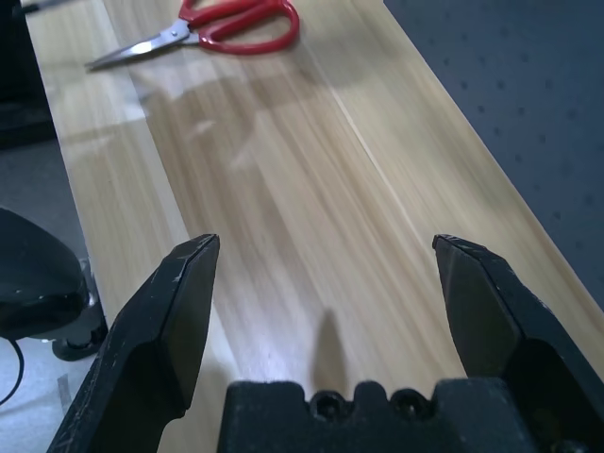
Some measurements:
Operator: Could you tell me how far apart the spot at pixel 49,47 and the scissors at 230,25 really are? No need to be exact. Reply in plain English.
Robot: As the crow flies, the spot at pixel 49,47 to the scissors at 230,25 is 13 centimetres.
Operator: depth of the spot at pixel 414,243
No need to be exact. Reply in plain English.
Robot: The z-distance from the camera to the spot at pixel 414,243 is 24 centimetres.
Operator: How far would I have to move to get from the spot at pixel 221,278 to the spot at pixel 414,243 in a straight line? No need to be exact. Reply in plain English.
Robot: The actual distance between the spot at pixel 221,278 and the spot at pixel 414,243 is close to 12 centimetres.
Operator: Which is more close to camera, the scissors at 230,25 or the spot at pixel 276,370? Reply in plain English.
Robot: In the depth comparison of the scissors at 230,25 and the spot at pixel 276,370, the closer one is the spot at pixel 276,370.
Operator: For the spot at pixel 439,25 and the spot at pixel 221,278, whose distance to the camera is larger? Reply in plain English.
Robot: Ranking the spot at pixel 439,25 and the spot at pixel 221,278 by depth, the farther comes out as the spot at pixel 439,25.
Operator: Checking: how far is the spot at pixel 439,25 from the spot at pixel 205,97? No need to be exact. Reply in plain English.
Robot: A straight line from the spot at pixel 439,25 to the spot at pixel 205,97 would be 19 centimetres long.
Operator: Depth of the spot at pixel 205,97 from the viewer? No need to be exact. Reply in plain English.
Robot: The estimated depth of the spot at pixel 205,97 from the camera is 26 centimetres.
